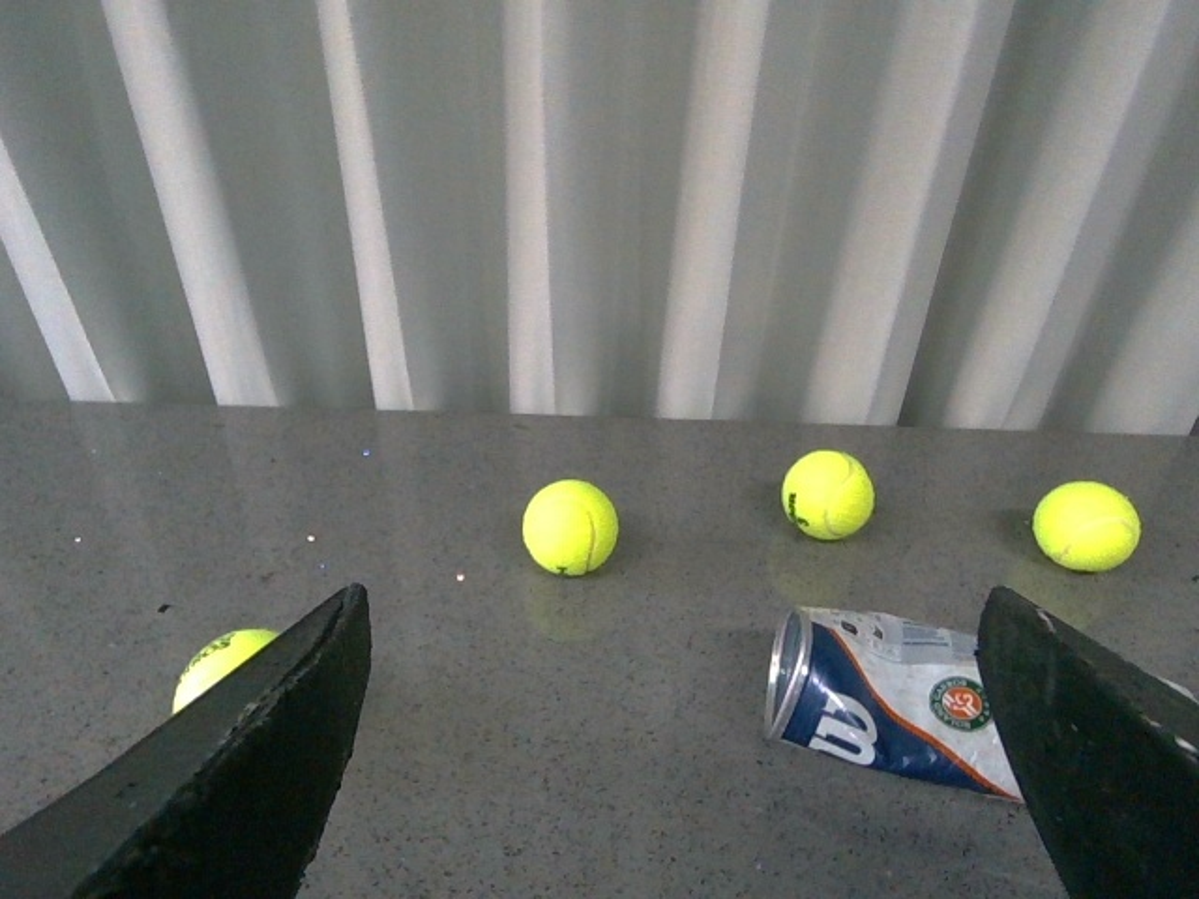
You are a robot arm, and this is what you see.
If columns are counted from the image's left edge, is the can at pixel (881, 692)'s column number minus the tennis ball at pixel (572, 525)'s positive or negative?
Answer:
positive
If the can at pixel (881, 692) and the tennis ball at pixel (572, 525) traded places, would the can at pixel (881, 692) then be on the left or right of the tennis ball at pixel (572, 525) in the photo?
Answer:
left
